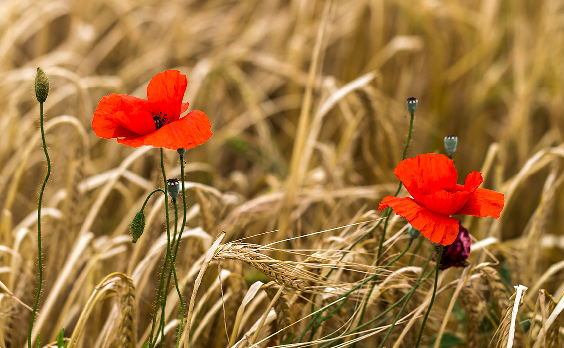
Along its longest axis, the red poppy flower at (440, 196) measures 6.7 cm.
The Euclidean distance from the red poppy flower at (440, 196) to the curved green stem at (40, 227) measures 22.4 cm.
